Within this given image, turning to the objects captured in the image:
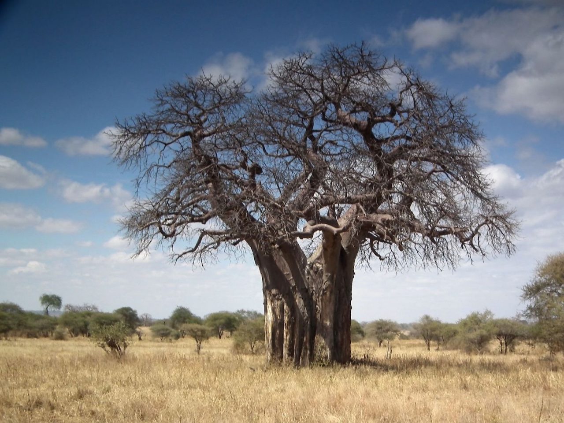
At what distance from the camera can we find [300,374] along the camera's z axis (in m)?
9.22

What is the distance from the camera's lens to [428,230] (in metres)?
9.86

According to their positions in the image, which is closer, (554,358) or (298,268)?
(298,268)

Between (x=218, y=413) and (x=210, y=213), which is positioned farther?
(x=210, y=213)

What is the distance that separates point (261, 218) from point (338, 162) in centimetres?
193

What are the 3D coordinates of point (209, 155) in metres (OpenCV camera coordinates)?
(-1.52, -1.16, 10.59)

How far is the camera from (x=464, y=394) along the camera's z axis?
296 inches

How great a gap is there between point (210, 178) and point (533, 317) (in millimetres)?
11109

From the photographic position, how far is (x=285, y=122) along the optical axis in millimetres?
10984

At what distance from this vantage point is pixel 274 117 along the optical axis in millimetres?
10922

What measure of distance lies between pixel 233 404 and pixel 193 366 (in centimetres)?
391

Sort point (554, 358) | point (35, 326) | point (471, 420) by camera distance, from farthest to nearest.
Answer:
point (35, 326) > point (554, 358) > point (471, 420)

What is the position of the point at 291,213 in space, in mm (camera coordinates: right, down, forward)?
(192, 38, 9867)

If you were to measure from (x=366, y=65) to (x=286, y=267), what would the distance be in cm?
479

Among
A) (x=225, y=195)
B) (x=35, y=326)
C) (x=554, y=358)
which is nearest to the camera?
(x=225, y=195)

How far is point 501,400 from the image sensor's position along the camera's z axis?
6.89 metres

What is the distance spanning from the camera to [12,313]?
1259 inches

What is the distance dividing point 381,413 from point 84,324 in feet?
102

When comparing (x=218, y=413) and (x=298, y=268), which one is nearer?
(x=218, y=413)

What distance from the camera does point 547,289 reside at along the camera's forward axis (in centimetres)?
1519

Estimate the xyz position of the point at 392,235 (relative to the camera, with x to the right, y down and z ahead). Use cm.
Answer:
(214, 46, 984)

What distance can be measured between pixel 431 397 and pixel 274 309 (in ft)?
14.2

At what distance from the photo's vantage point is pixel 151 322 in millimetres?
62656
